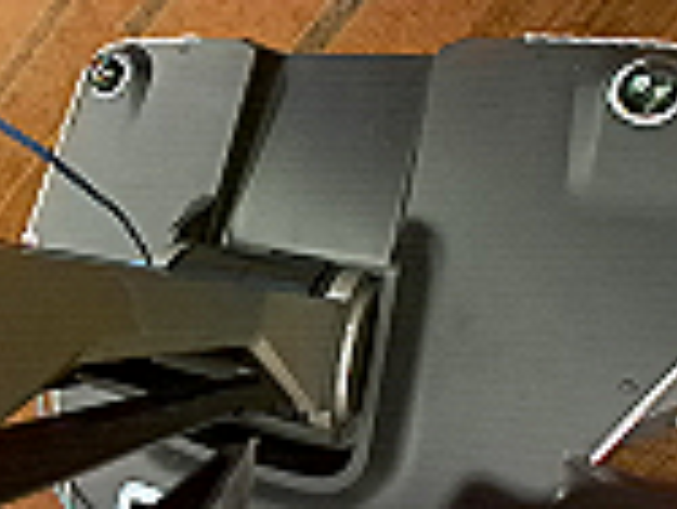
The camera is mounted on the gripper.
* **the spot at column 370, row 479 depth beyond the spot at column 127, row 414:** 17.8 centimetres
* **camera range to the spot at column 630, row 138:** 38.9 centimetres
* **lens-to-spot at column 511, row 392 distance:** 37.2 centimetres
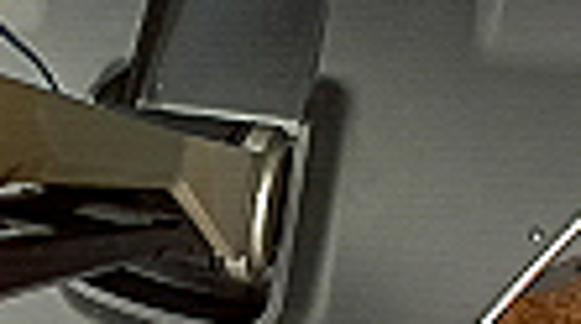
* **camera range to the spot at column 2, row 96:** 14.1 centimetres
* **lens-to-spot at column 447, row 185 distance:** 38.7 centimetres
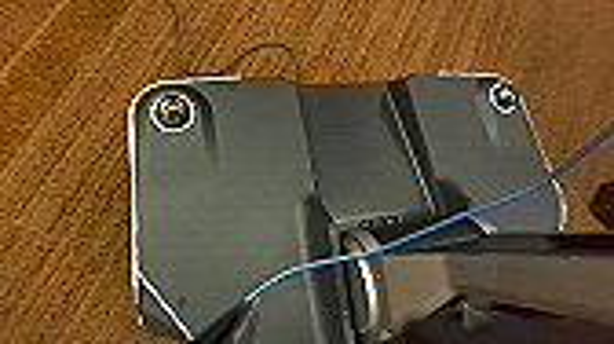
* **camera range to the spot at column 184, row 279:** 38.1 centimetres
* **lens-to-spot at column 301, row 305 distance:** 38.5 centimetres
